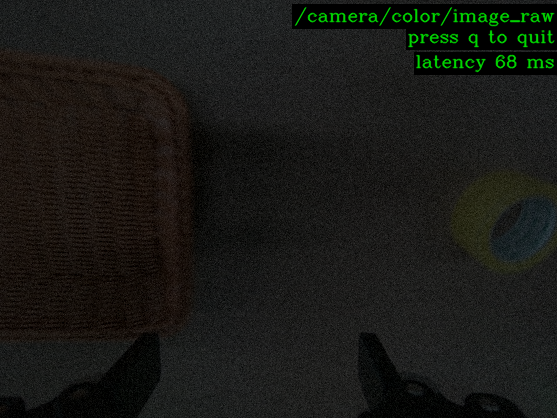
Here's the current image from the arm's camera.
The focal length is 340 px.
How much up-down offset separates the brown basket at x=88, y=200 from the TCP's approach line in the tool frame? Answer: Moving 2.4 inches up aligns it.
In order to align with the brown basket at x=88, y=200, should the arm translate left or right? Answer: Left, I think.
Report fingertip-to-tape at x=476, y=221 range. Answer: Distance is 11.7 inches.
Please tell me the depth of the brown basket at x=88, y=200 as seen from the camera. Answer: Around 12.6 inches.
